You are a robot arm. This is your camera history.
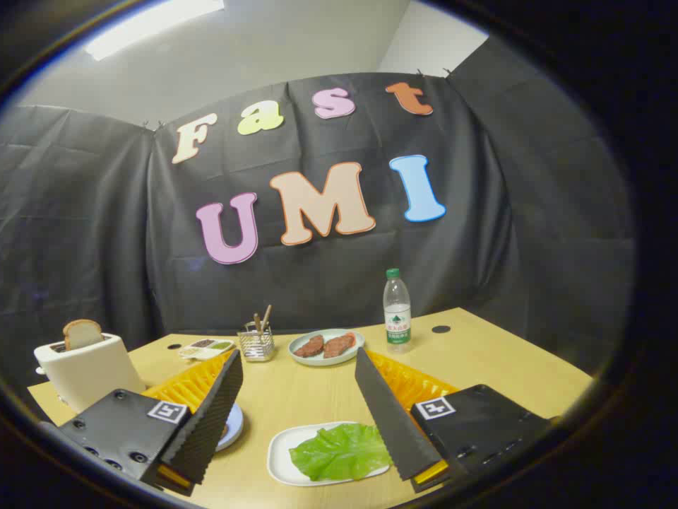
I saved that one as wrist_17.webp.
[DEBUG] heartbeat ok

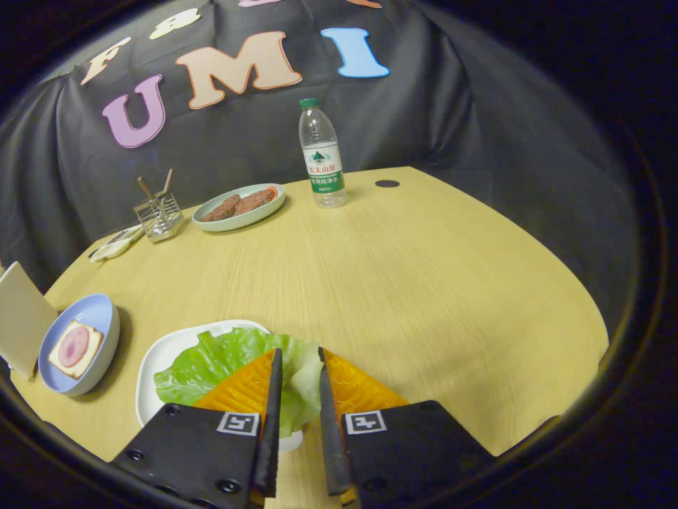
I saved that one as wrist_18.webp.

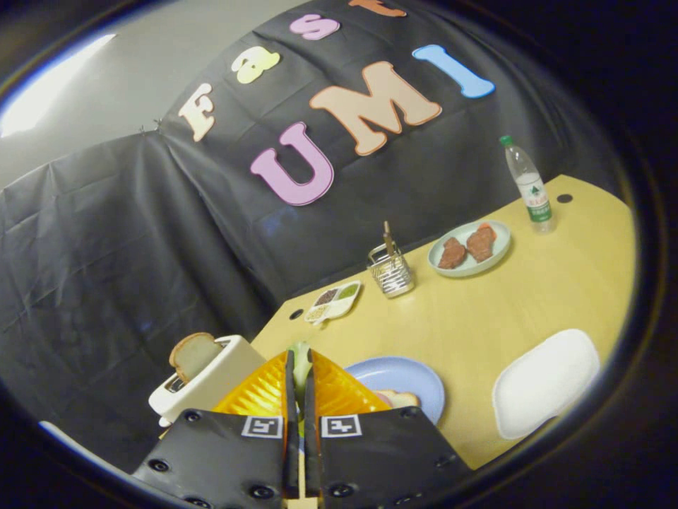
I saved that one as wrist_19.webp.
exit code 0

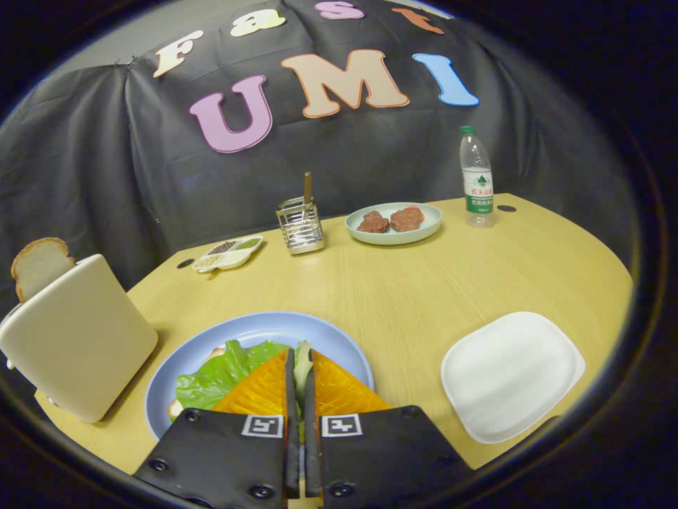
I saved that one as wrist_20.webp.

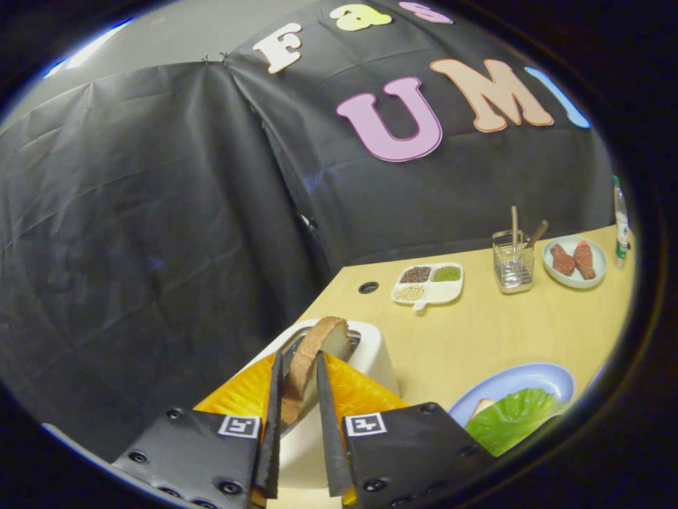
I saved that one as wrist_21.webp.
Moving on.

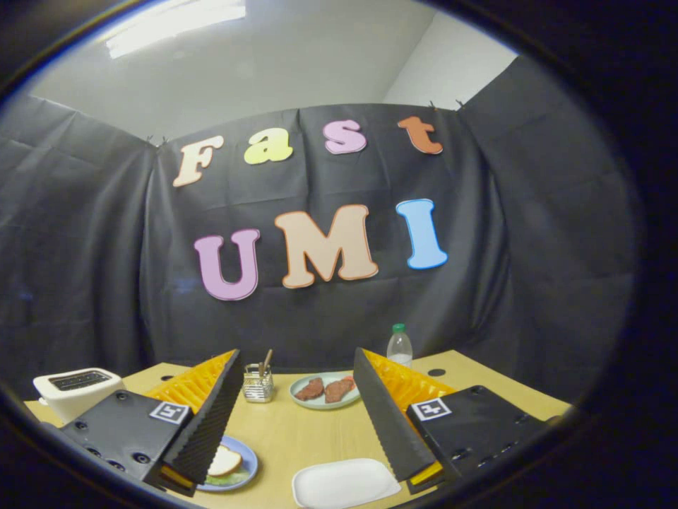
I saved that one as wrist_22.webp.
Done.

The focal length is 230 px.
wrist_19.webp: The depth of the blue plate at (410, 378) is 26.2 centimeters.
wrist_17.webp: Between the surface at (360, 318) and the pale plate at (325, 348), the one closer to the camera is the pale plate at (325, 348).
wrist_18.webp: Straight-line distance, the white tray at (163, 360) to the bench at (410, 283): 27.3 centimeters.
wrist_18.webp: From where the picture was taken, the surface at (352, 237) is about 33.1 centimeters away.
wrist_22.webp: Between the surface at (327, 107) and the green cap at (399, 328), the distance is 127.6 centimeters.
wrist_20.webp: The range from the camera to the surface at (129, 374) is 15.6 centimeters.
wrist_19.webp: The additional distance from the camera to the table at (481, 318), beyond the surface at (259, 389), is 22.1 centimeters.
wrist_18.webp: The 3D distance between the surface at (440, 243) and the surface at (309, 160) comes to 26.7 centimeters.
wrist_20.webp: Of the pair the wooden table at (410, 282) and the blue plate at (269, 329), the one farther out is the wooden table.
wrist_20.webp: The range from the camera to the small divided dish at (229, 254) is 51.0 centimeters.
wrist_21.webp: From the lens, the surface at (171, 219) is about 52.0 centimeters away.
